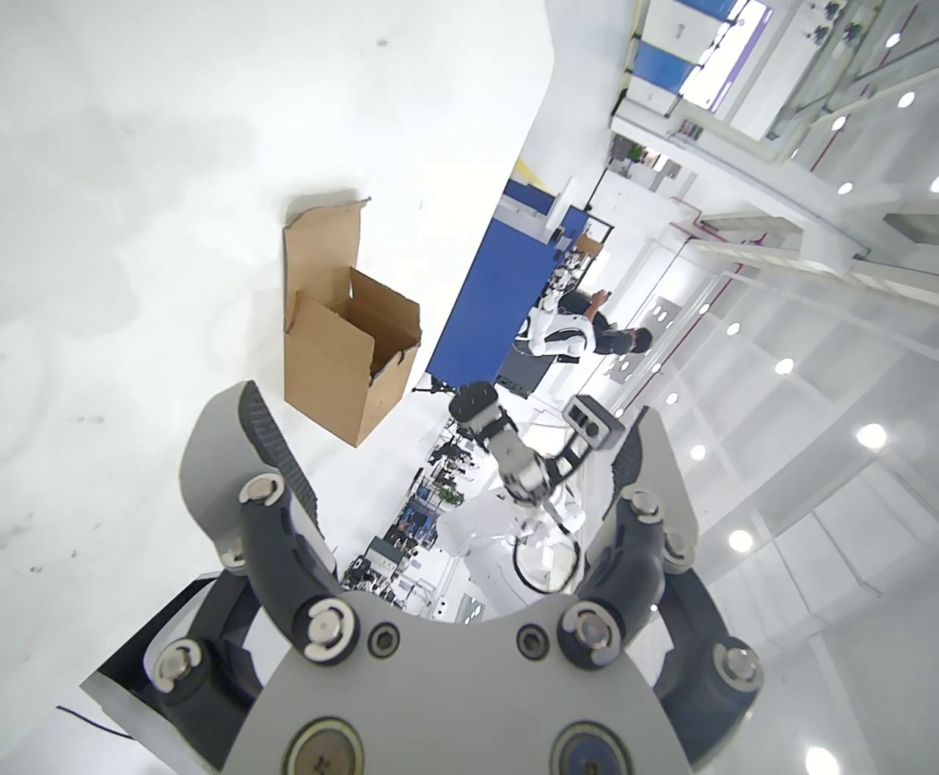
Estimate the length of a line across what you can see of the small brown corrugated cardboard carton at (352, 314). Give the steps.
Actual size ~ 19.4 cm
Edges: (352, 203), (352, 445)
Size in the image = 445 - 203 = 242 px
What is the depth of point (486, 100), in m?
0.360
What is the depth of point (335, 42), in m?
0.170
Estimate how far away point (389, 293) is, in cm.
30.2
